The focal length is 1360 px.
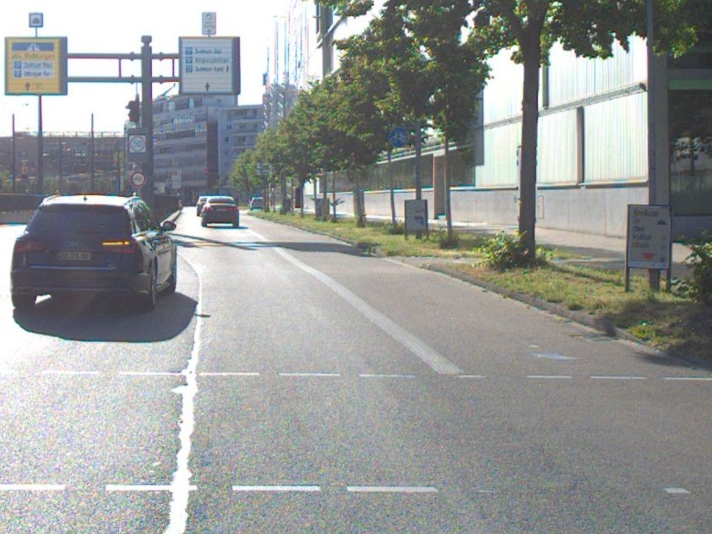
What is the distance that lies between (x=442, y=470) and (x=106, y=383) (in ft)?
13.7

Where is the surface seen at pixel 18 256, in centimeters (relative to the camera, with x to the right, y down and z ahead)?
(-408, -12, 1633)

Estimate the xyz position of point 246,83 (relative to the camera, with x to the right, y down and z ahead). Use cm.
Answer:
(-452, -722, 5579)

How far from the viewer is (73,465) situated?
798cm

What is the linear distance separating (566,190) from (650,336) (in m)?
28.2

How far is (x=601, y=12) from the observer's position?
2298cm

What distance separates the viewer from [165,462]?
8.18 meters

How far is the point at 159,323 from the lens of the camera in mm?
16527

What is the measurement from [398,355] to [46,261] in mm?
4721

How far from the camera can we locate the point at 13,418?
9.55 meters

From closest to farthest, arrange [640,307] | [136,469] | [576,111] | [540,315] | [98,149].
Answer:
[136,469] → [640,307] → [540,315] → [576,111] → [98,149]

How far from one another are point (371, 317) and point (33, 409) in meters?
8.19

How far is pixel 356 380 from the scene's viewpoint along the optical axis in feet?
39.0

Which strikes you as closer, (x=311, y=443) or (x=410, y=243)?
(x=311, y=443)

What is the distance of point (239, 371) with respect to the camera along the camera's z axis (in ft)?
40.4

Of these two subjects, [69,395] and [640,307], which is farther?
[640,307]

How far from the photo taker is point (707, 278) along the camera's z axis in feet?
51.1

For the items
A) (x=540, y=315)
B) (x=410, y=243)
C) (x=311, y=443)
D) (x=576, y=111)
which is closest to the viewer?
(x=311, y=443)

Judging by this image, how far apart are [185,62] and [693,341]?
43.5m

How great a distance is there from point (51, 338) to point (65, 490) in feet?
24.6

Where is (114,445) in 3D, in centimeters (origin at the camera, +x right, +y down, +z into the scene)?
(-152, 108, 863)

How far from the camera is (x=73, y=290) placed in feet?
53.3

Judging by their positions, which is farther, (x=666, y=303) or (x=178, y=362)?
(x=666, y=303)
